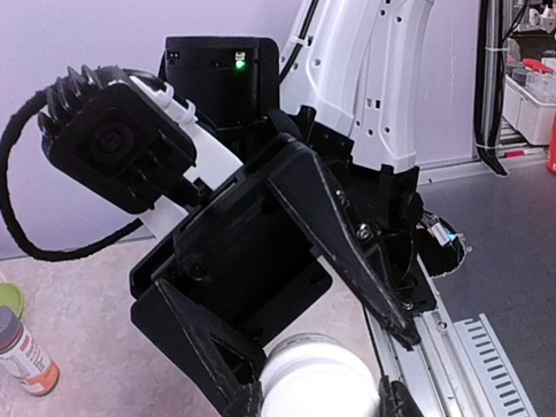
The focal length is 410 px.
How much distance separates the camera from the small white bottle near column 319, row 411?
Roughly 8.1 cm from the viewpoint.
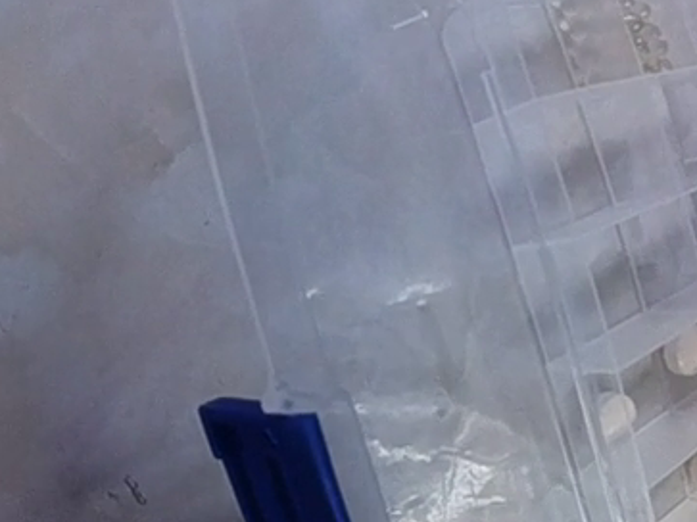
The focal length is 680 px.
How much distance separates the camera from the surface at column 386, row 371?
Roughly 11.9 cm from the viewpoint.
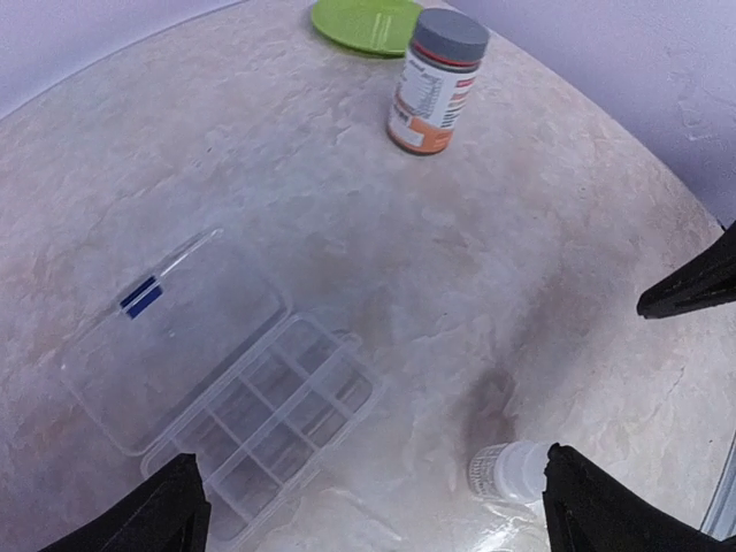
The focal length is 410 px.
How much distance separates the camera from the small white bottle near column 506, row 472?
Roughly 16.9 cm from the viewpoint.
